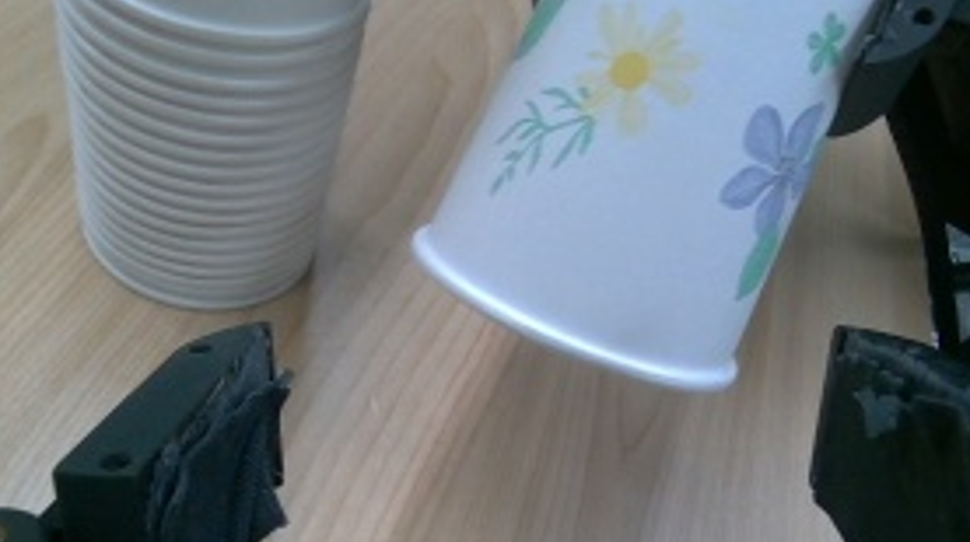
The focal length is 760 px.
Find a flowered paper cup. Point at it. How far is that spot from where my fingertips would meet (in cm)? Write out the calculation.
Where the fingertips would meet: at (540, 373), depth: about 11.2 cm
Flowered paper cup: at (604, 232), depth: about 12.3 cm
Forward = object depth - fingertip depth = 12.3 - 11.2 = 1.1 cm
Right of the fingertips: about 1.1 cm
Down from the fingertips: about -2.3 cm
Distance = sqrt(forward^2 + right^2 + down^2) = sqrt(1.1^2 + 1.1^2 + (-2.3)^2) = 2.8 cm
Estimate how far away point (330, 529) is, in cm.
20.3
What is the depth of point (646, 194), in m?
0.12
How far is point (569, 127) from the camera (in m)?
0.12
